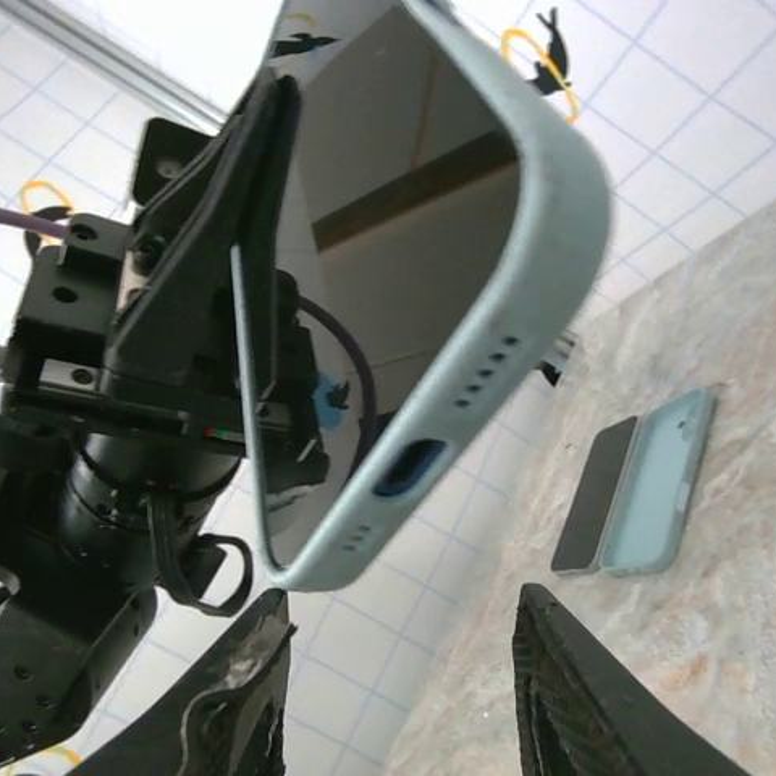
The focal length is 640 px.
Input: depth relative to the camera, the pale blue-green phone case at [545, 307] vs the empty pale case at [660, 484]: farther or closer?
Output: Closer.
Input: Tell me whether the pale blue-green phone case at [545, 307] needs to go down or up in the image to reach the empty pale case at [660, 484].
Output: Down.
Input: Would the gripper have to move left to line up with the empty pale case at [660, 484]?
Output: No.
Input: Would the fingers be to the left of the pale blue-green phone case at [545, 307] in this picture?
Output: Yes.
